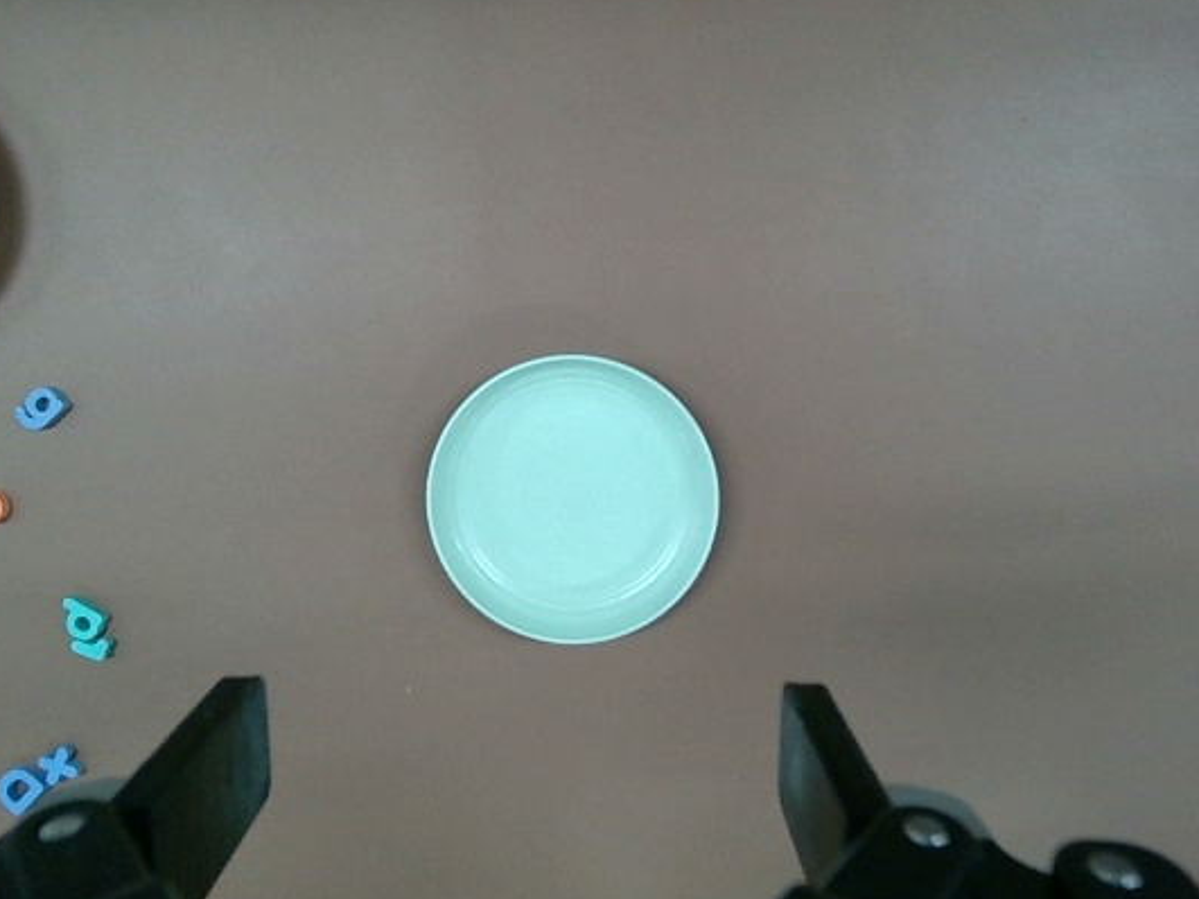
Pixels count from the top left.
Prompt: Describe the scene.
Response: A pale green plate sits near the middle of a plain brownish surface. A few small, colourful letter- or number-shaped pieces lie along the left side, and a dark shape is cut off at the left edge. Two dark gripper fingers reach in from the bottom.

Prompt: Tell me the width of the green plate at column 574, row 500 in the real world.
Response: approx. 0.200 metres

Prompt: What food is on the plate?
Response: None; the plate is empty.

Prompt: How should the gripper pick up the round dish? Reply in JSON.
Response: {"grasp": "pinch the rim from one side", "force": "gentle", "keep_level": true}

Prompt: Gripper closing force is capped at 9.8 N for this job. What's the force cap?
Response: The gripper's closing force is capped at 9.8 N.

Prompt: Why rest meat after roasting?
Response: Resting lets the juices settle back into the meat so fewer run out when it's carved.

